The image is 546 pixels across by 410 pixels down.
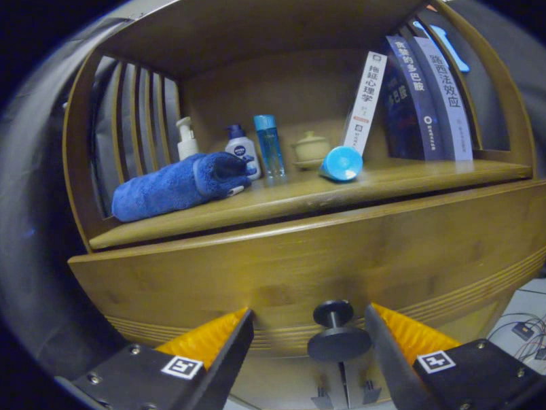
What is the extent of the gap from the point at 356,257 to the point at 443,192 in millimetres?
108

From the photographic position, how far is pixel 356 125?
30.7 centimetres

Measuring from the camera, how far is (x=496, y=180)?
13.4 centimetres

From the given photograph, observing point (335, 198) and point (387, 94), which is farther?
point (387, 94)

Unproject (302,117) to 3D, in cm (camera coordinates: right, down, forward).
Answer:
(5.9, -23.1, 47.0)

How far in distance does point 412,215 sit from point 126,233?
25.3 centimetres

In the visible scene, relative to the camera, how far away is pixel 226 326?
0.11 meters

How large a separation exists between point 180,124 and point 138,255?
0.36m

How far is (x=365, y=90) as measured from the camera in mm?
289

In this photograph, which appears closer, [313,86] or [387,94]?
[387,94]

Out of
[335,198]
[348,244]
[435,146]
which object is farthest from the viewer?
[435,146]

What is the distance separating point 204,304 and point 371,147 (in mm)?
474

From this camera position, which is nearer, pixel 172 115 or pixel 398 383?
pixel 398 383

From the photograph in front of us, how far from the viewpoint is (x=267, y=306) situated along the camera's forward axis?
0.442 ft

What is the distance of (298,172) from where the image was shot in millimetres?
406

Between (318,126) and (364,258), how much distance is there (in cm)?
42.7

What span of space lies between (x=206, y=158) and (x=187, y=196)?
0.05 meters

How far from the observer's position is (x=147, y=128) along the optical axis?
345mm

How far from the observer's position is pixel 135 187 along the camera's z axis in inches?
9.38

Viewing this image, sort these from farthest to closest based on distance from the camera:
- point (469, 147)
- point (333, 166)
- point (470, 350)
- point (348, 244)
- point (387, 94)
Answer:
point (387, 94)
point (469, 147)
point (333, 166)
point (348, 244)
point (470, 350)

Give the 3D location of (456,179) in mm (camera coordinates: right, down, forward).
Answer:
(155, -31, 144)

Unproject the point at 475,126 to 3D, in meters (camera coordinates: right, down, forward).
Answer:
(0.278, -0.144, 0.200)

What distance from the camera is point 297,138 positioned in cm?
48.1
